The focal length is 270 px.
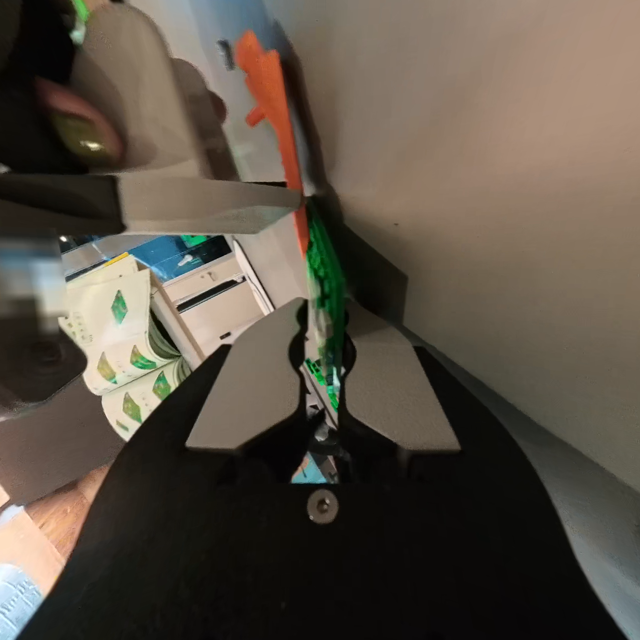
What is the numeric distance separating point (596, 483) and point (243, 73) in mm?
190

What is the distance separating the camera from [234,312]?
150.41 inches

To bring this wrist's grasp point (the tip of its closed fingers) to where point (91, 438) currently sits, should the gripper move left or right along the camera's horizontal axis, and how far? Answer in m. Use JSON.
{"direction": "left", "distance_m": 0.416}

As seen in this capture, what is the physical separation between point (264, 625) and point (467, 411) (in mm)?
61

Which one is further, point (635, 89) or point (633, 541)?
point (633, 541)

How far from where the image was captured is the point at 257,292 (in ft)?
1.636

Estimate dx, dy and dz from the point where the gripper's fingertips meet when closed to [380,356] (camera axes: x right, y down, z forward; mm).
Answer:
(20, 21, -53)

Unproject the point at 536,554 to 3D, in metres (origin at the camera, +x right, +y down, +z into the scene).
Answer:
(0.038, 0.041, 0.047)

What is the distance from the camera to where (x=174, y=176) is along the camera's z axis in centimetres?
8.1

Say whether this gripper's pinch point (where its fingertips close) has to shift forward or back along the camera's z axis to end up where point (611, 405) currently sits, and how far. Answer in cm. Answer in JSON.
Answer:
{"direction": "back", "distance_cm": 9.2}

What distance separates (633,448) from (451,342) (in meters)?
0.043

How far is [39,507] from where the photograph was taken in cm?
269.8

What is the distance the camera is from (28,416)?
479mm

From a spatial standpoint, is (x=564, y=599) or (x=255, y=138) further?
(x=255, y=138)

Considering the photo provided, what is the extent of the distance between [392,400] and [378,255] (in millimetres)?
51

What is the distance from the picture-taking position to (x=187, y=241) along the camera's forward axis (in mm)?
3596

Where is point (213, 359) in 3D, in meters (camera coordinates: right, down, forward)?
(-0.035, 0.013, 0.088)

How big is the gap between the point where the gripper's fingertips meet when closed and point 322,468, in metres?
1.124

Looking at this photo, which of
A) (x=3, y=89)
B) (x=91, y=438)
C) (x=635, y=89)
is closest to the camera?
(x=635, y=89)

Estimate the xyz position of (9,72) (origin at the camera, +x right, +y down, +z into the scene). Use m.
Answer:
(-0.070, -0.056, 0.061)

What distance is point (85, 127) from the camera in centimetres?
7.1

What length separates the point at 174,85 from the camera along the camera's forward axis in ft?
0.253

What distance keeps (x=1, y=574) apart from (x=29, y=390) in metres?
2.549

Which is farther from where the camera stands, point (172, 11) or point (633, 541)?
point (172, 11)

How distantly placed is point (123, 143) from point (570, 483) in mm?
156

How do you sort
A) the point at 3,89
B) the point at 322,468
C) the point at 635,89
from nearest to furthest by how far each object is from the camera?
1. the point at 635,89
2. the point at 3,89
3. the point at 322,468

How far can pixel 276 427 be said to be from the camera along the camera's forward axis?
0.067 meters
